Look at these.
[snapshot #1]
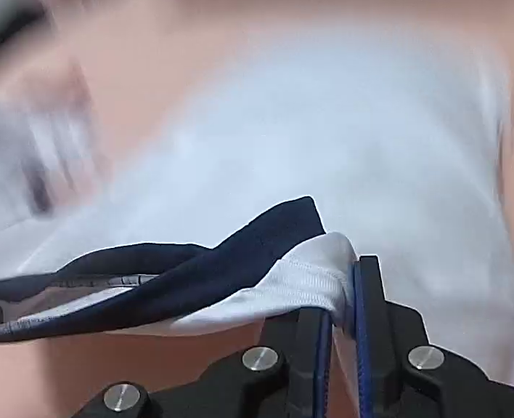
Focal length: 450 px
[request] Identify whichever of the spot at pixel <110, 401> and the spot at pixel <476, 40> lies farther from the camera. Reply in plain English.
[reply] My answer is the spot at pixel <476, 40>.
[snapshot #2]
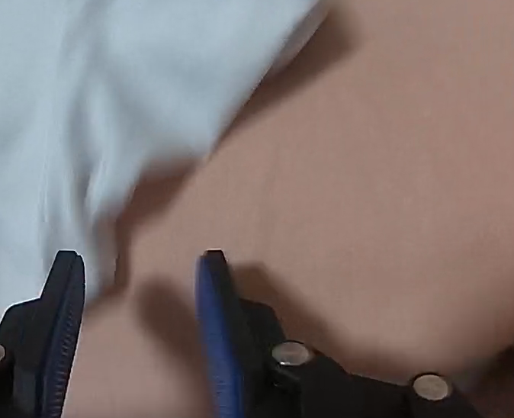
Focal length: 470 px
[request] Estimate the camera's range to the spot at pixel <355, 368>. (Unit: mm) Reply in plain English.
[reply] About 116 millimeters from the camera.
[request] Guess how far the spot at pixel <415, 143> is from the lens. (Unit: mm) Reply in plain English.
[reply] It's roughly 126 millimeters from the lens.
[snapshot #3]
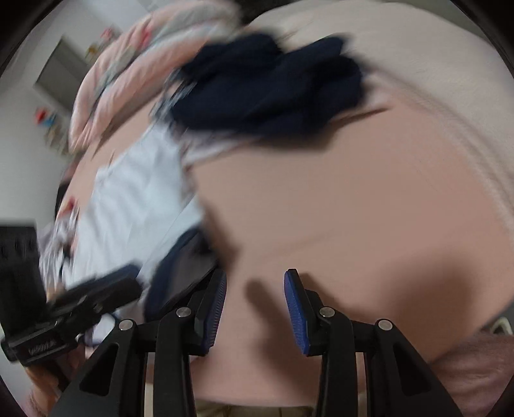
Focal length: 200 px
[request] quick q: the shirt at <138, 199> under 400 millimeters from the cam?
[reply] yes
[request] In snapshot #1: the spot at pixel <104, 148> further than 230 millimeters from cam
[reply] yes
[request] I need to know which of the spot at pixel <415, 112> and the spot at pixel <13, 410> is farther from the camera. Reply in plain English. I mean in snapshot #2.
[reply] That would be the spot at pixel <415, 112>.
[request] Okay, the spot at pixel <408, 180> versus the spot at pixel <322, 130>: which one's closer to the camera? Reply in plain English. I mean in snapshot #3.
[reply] Closer: the spot at pixel <408, 180>
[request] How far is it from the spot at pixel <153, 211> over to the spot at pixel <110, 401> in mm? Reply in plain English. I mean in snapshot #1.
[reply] Roughly 302 millimeters in a straight line.
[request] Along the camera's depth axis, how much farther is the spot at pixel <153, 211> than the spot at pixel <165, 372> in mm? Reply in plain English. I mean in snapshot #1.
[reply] 99 millimeters farther.
